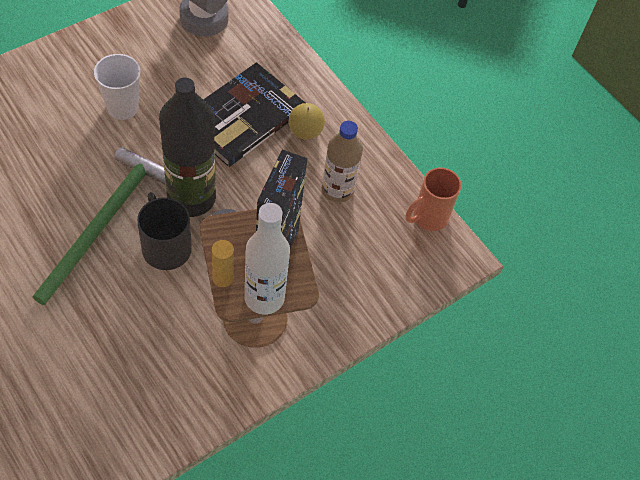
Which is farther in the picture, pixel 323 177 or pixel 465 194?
pixel 465 194

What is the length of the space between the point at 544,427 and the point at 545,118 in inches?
38.77

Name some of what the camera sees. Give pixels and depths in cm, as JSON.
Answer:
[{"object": "hammer", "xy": [100, 219], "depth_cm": 163.5}, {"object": "book", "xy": [249, 112], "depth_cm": 179.0}]

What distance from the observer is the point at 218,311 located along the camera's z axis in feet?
4.488

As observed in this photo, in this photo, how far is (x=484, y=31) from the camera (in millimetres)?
2999

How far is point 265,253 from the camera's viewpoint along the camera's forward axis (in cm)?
123.7

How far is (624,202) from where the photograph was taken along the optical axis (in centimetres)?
270.0

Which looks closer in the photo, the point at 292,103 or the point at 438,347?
the point at 292,103

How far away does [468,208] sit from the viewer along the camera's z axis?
2.643m

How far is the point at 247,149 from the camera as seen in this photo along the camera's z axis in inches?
68.99

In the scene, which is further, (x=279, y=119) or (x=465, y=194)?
(x=465, y=194)

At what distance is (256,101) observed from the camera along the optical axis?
5.921 feet

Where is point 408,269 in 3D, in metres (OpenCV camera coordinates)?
(0.157, 0.052, 1.665)

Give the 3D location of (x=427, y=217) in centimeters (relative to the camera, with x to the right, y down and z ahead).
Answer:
(19.3, -4.0, 167.8)

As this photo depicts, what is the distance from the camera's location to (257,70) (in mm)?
1845

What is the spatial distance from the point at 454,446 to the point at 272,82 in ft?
3.339

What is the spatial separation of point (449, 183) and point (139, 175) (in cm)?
55.8

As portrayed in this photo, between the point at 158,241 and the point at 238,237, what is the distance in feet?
0.575
